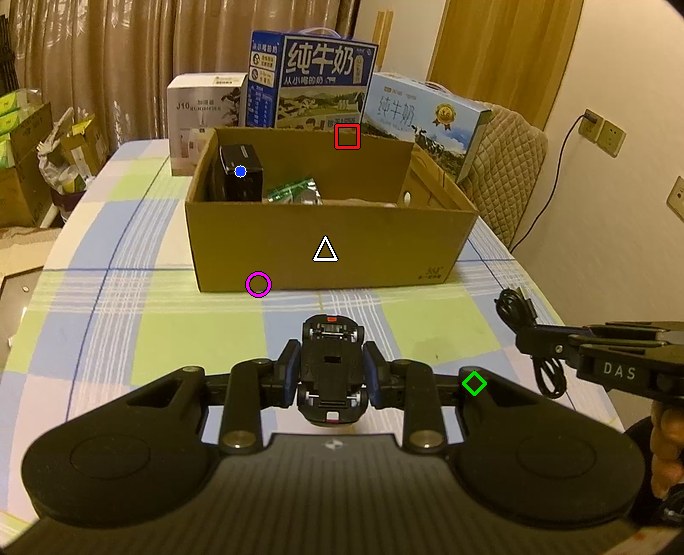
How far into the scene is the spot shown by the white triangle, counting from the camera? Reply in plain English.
Looks like 35.2 cm.
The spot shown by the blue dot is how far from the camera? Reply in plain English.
Estimated at 34.1 cm.
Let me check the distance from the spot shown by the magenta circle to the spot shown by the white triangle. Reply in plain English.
About 9.3 cm.
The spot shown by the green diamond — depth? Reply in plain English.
Looks like 8.3 cm.
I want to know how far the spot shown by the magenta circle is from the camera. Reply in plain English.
Around 37.5 cm.
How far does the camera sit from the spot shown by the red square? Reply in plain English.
Close to 47.8 cm.
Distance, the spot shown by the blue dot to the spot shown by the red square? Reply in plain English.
It's about 21.3 cm.
